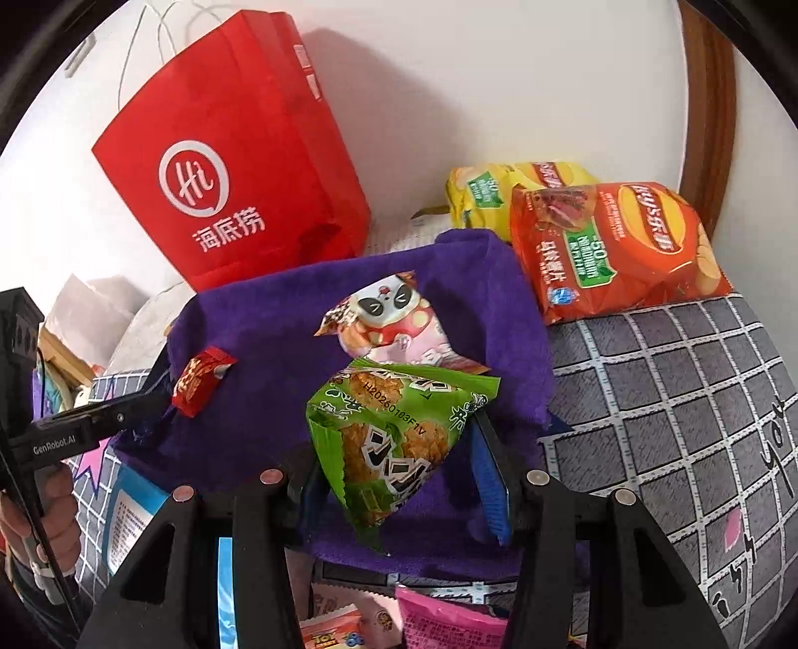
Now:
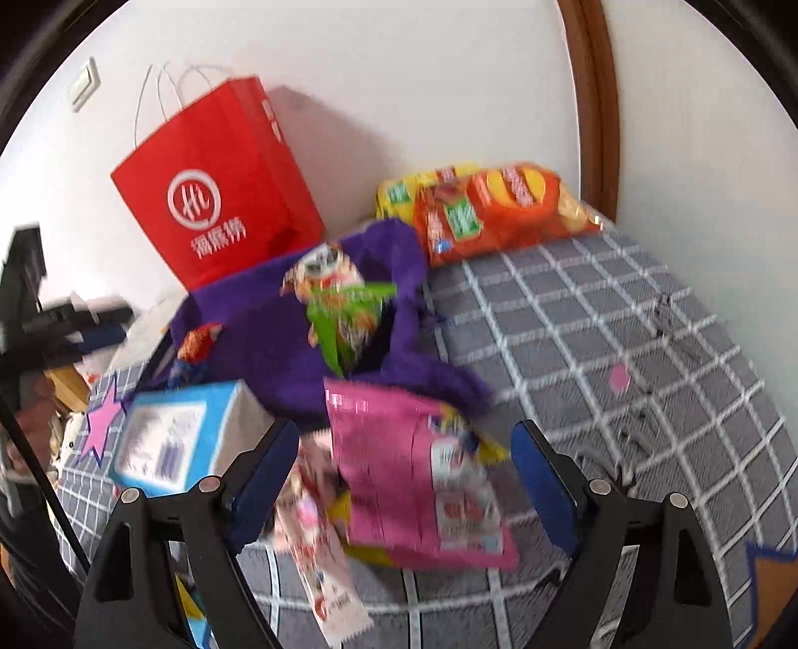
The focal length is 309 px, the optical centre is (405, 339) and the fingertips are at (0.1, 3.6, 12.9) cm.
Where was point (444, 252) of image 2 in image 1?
[562, 305]
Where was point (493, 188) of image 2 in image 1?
[626, 216]
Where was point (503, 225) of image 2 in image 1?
[639, 275]
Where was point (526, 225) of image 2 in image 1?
[663, 279]
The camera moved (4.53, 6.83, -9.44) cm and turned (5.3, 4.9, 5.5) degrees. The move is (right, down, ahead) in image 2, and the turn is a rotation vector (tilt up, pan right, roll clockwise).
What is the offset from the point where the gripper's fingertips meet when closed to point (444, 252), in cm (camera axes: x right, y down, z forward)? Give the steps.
In image 1: (562, 305)
Lens distortion: too large to triangulate
Depth ≈ 27.8 cm
Right of the camera ≈ 3.6 cm
Down from the camera ≈ -8.1 cm
From the fingertips = (right, down, depth) - fingertips = (3.6, -8.1, 27.8) - (0.1, 3.6, 12.9) = (3.5, -11.7, 14.9) cm
Would the fingertips close on that exact spot? no
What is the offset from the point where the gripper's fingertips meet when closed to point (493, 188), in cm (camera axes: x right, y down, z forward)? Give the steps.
In image 1: (626, 216)
Lens distortion: too large to triangulate
Depth ≈ 28.1 cm
Right of the camera ≈ 9.0 cm
Down from the camera ≈ -15.4 cm
From the fingertips = (right, down, depth) - fingertips = (9.0, -15.4, 28.1) - (0.1, 3.6, 12.9) = (8.9, -19.0, 15.2) cm
Would the fingertips close on that exact spot? no
